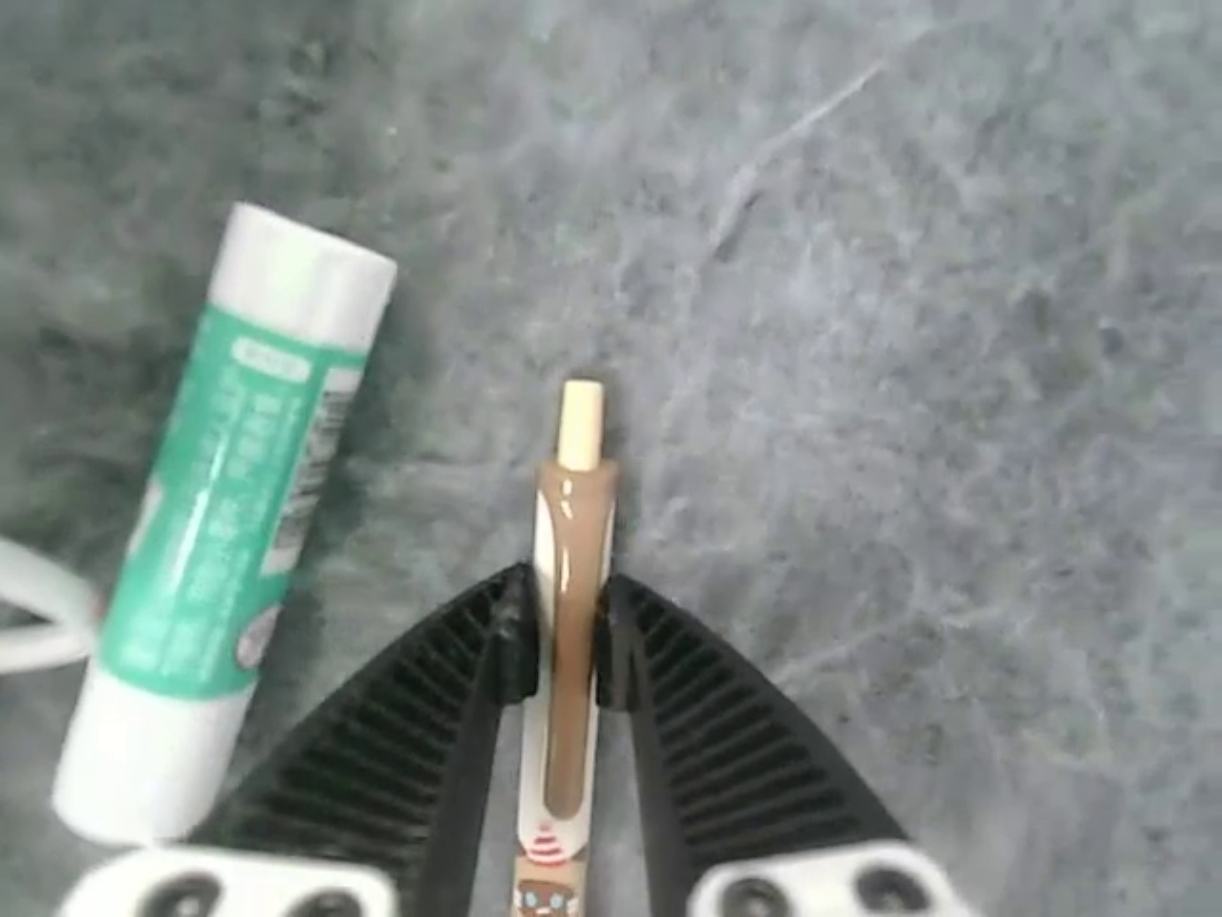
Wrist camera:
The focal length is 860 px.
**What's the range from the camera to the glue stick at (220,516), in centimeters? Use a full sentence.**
From where the picture was taken, the glue stick at (220,516) is about 10.3 cm away.

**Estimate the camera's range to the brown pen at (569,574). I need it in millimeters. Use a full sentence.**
The estimated depth of the brown pen at (569,574) from the camera is 115 mm.

